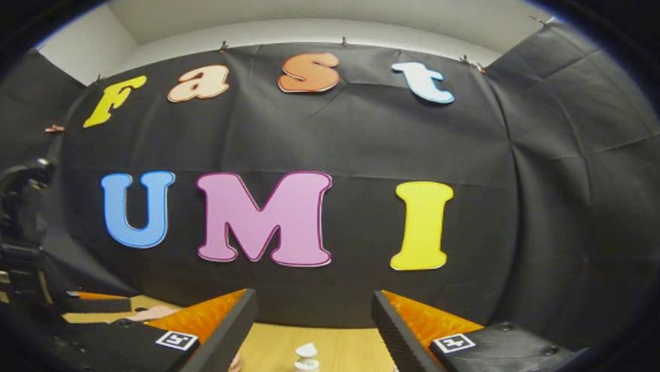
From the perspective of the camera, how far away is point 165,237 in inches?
23.27

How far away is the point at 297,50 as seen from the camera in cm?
78.9

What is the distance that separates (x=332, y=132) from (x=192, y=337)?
0.67 metres

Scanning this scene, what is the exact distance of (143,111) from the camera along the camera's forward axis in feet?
2.09

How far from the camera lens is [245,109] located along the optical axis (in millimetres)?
692

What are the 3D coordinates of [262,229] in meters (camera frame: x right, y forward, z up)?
(-0.176, 0.597, -0.127)

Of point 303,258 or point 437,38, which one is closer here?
point 303,258

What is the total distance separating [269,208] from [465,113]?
30.07 inches

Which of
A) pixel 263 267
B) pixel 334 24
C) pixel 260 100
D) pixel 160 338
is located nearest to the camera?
pixel 160 338

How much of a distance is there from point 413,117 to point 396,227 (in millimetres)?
398

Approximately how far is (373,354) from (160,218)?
2.529ft

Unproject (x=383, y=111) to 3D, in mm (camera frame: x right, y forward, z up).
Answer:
(172, 713, 268)

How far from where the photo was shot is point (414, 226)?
2.013 ft

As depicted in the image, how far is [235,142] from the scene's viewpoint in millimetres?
666

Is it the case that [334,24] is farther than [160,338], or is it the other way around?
[334,24]

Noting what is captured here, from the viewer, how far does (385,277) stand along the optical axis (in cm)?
59.0

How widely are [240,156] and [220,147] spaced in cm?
8.0

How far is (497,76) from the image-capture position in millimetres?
872

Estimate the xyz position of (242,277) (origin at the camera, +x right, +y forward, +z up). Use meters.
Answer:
(-0.237, 0.580, -0.280)

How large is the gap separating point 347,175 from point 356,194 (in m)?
0.07

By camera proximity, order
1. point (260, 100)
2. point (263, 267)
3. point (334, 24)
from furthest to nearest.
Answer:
point (334, 24) > point (260, 100) > point (263, 267)

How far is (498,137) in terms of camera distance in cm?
72.8

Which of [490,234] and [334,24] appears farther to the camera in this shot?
[334,24]
